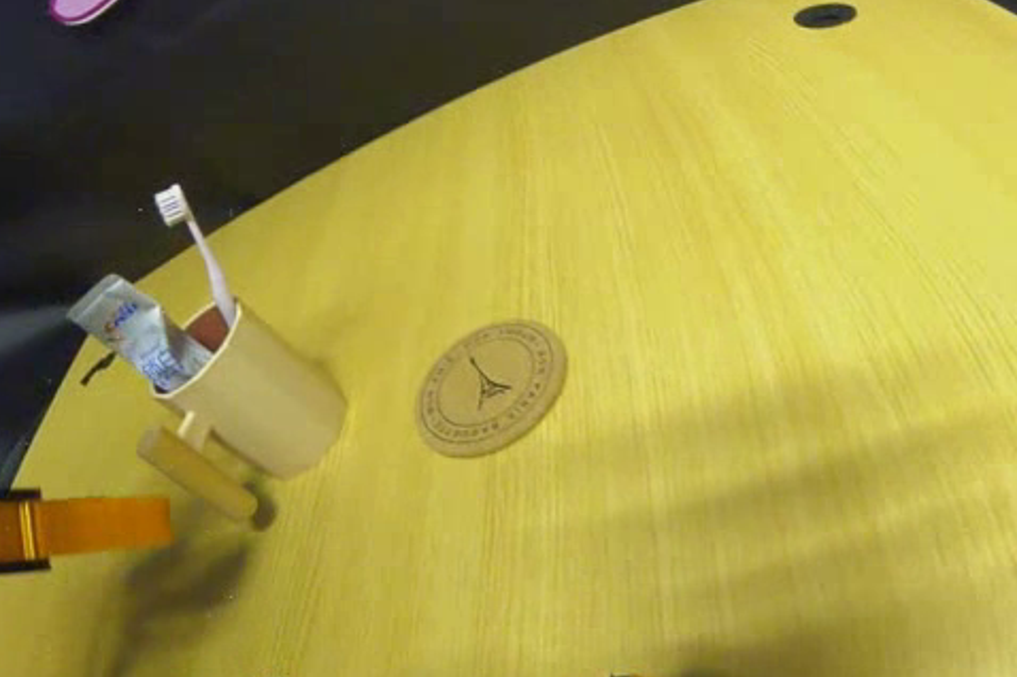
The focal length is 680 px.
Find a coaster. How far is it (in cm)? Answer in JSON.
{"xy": [490, 388], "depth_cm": 35.9}
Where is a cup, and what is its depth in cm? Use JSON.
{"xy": [256, 397], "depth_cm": 37.7}
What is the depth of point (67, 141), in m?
0.65
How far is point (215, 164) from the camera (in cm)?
71.4
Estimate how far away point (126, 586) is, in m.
0.46
